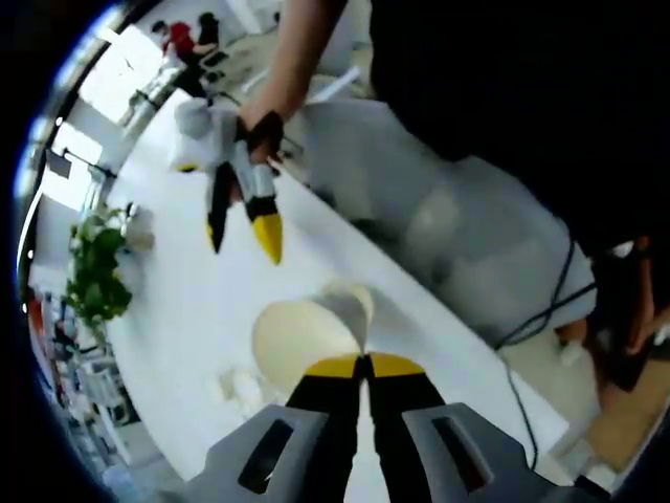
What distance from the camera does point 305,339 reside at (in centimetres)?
11.1

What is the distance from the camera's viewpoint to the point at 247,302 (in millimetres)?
357

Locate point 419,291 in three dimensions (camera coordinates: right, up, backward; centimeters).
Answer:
(8.6, -4.8, -30.7)

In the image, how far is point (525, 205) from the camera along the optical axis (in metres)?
0.17

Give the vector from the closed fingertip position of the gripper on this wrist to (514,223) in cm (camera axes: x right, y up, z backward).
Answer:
(16.7, 8.7, -6.8)

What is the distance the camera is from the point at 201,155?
15.6 centimetres

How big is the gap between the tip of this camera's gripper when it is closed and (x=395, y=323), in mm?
194

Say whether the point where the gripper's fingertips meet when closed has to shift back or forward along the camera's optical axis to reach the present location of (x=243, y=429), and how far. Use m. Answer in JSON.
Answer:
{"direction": "back", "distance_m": 0.079}

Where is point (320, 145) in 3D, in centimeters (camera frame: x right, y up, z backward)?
(-5.6, 16.5, -29.3)

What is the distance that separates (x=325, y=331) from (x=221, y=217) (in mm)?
246

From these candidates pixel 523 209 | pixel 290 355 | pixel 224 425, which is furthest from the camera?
pixel 224 425

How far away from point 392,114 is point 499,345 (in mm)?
393

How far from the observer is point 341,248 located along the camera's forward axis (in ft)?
1.12

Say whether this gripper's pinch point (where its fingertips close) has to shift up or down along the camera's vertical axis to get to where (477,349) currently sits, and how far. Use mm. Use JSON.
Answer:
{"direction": "down", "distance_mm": 84}

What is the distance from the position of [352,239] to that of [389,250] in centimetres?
8.3

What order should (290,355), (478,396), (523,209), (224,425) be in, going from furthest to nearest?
(224,425), (478,396), (523,209), (290,355)

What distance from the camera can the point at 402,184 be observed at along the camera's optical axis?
10.73 inches

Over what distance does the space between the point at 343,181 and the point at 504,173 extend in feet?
0.76

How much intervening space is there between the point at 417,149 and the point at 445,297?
0.817 feet

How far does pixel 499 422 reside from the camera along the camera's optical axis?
238mm

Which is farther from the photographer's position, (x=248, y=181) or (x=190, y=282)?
(x=190, y=282)

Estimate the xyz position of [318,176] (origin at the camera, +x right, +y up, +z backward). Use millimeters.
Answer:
(-67, 135, -350)

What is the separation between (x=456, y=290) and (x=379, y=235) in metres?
0.16

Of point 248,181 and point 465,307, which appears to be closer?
point 248,181

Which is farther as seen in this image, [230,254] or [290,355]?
[230,254]

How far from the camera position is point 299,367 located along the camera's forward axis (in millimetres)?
110

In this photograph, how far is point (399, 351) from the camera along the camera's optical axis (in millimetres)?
297
